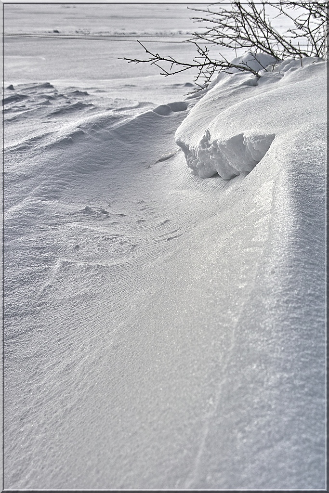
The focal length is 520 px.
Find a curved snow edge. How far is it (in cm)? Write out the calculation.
Pixel: (226, 155)
Edges: (187, 161), (269, 147)
Apparent size = sqrt((269 - 187)^2 + (161 - 147)^2) = 83 px
Actual size ≈ 60.0 cm
Depth = focal length * actual size / apparent size = 520 * 60.0 / 83 = 375.9 cm
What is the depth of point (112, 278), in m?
3.323
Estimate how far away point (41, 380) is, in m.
2.754
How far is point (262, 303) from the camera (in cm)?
227.9
